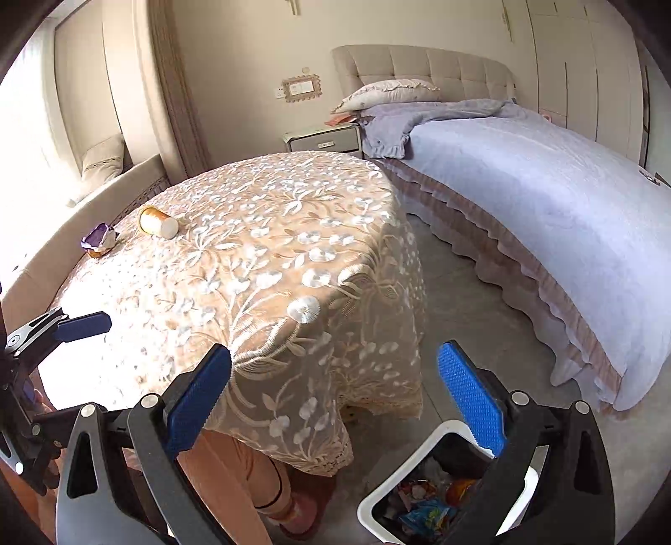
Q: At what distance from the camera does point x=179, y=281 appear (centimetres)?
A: The camera is 25.6 centimetres from point x=179, y=281.
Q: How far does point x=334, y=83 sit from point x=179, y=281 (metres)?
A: Close to 1.919 metres.
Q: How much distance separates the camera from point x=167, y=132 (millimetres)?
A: Roughly 961 millimetres from the viewpoint.
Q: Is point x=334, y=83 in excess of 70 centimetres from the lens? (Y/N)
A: Y
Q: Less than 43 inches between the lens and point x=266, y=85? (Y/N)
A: N
